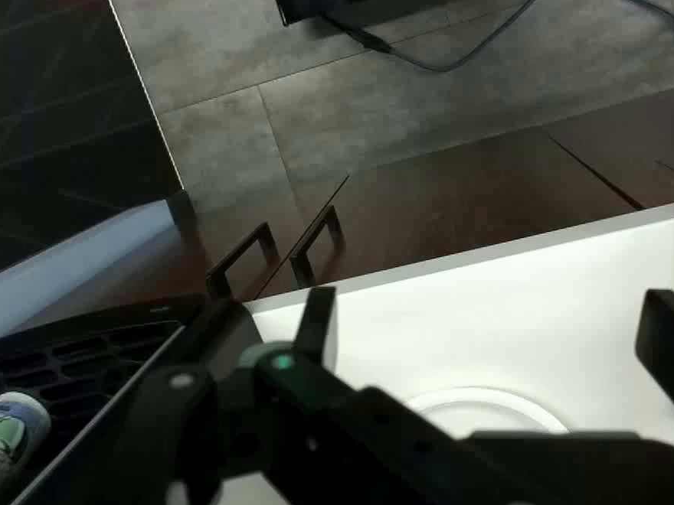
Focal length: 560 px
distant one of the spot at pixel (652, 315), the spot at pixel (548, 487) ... the spot at pixel (652, 315)
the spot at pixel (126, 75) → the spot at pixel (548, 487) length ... 1.4m
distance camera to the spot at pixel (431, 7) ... 1.2m
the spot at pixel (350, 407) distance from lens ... 0.1m
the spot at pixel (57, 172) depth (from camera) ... 1.4m
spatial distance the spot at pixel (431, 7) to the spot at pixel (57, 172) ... 0.9m
